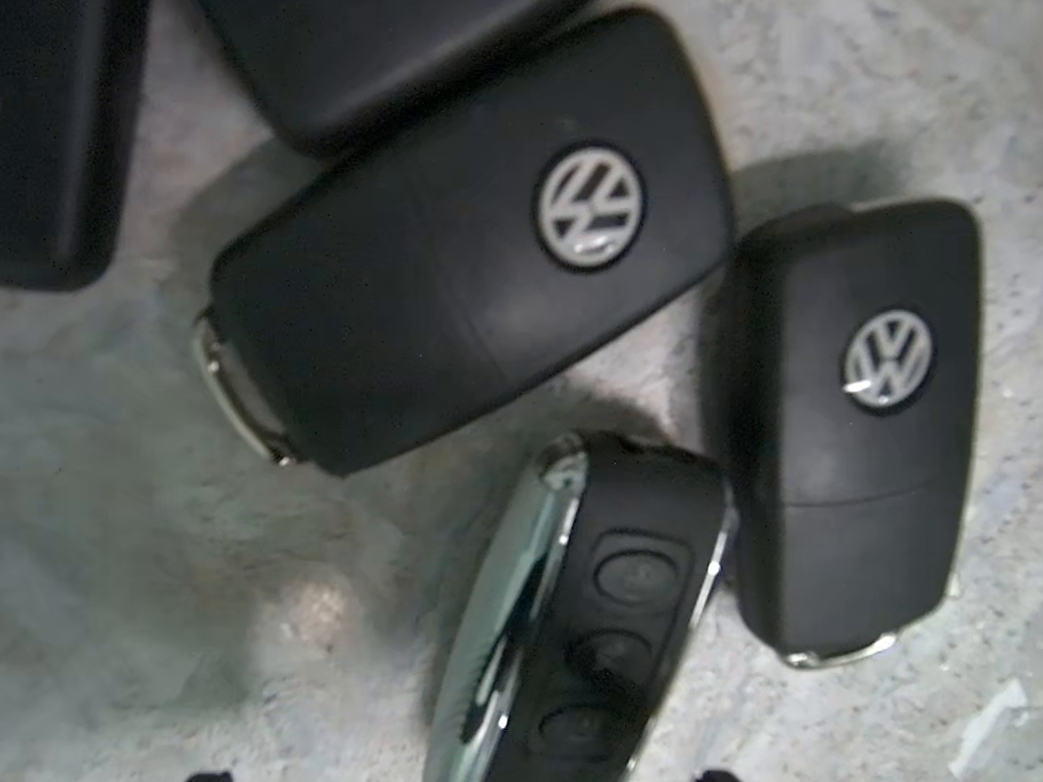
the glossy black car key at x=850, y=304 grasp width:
3.5cm
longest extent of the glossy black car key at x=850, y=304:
6.7cm
